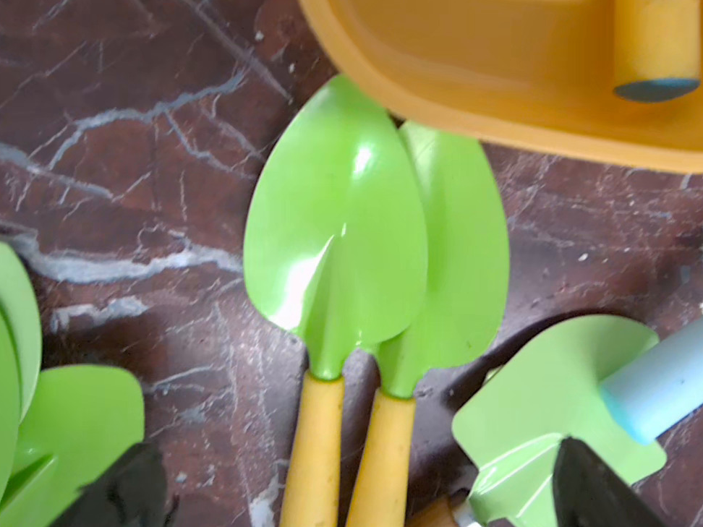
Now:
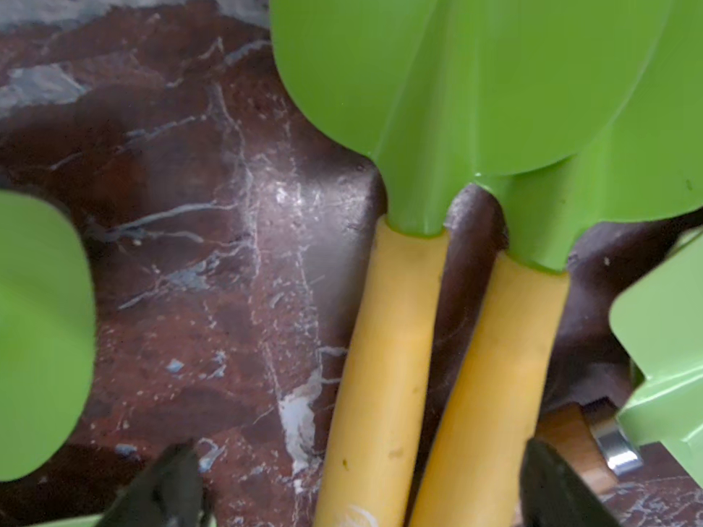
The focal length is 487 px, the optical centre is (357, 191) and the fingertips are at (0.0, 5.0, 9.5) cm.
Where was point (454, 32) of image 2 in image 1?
[334, 272]
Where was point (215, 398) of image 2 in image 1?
[206, 503]
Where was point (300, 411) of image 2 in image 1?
[264, 511]
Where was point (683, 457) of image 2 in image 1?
out of view
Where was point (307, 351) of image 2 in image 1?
[267, 463]
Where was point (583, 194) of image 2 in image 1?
[415, 352]
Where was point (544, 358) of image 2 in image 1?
[404, 455]
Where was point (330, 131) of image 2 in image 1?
[276, 321]
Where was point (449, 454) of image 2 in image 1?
[353, 522]
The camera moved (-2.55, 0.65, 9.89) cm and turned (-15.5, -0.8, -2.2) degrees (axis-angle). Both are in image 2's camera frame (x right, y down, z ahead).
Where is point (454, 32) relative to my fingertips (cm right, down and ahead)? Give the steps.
Match in image 1: (334, 272)
Lens distortion: small
Without the rotation = (334, 272) rotated by (15.5, 0.8, 2.2) degrees = (340, 139)
Shift in x = 340 - 454 = -114 px
Pixels from centre = 340 - 357 = -17 px
Depth = (focal length * move right - pixels from centre * move ahead) / shift = (487 * (-2.55) - (-17) * 9.89) / (-114) = (-1241.85 - (-168.13)) / (-114) = -1073.72 / (-114) = 9.4 cm
Right of the camera: about 1.9 cm
Down from the camera: about -2.9 cm
Offset = (right, down, depth) - fingertips = (1.9, -2.9, 9.4) - (0.0, 5.0, 9.5) = (1.9, -7.9, -0.1) cm
Between the fingers? no
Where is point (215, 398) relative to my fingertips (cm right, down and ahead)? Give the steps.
Match in image 1: (206, 503)
Lens distortion: small, but non-square pixels can throw off triangulation
Depth by eye: about 14.4 cm
Right of the camera: about -4.2 cm
Down from the camera: about 5.7 cm
Offset = (right, down, depth) - fingertips = (-4.2, 5.7, 14.4) - (0.0, 5.0, 9.5) = (-4.2, 0.7, 4.9) cm
Between the fingers? no
